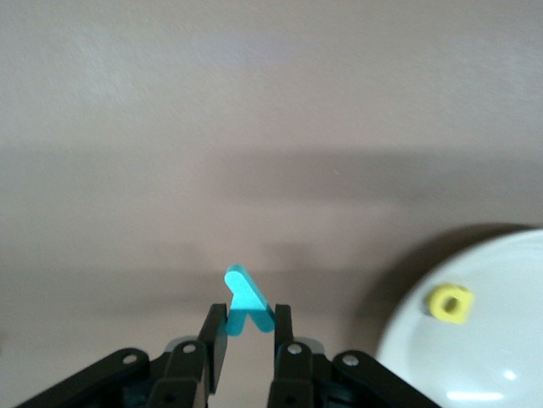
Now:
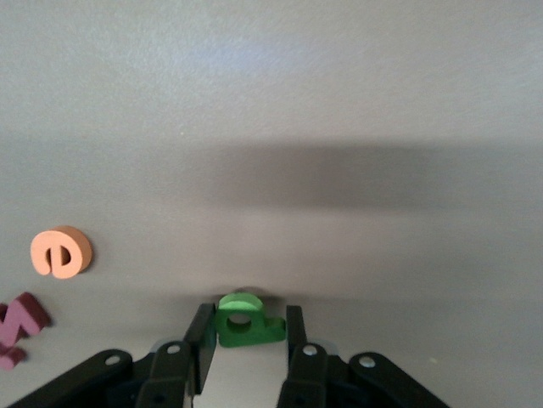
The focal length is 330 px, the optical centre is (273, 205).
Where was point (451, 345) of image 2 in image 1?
hidden
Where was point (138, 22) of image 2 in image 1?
out of view
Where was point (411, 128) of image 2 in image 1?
[53, 224]
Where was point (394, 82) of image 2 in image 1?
[33, 195]
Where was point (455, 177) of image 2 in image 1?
[91, 255]
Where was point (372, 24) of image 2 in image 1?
[8, 158]
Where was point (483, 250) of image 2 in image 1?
[126, 303]
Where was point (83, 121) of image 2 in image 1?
out of view
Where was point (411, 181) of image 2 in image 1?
[62, 258]
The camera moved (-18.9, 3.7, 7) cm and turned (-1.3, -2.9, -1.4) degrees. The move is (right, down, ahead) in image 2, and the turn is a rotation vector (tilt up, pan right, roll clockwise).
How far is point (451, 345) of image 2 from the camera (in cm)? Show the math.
Same point in image 1: hidden, so can't triangulate
Depth: about 16.9 cm
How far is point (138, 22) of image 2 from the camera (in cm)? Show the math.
Same point in image 1: out of view, so can't triangulate
Depth: about 13.5 cm
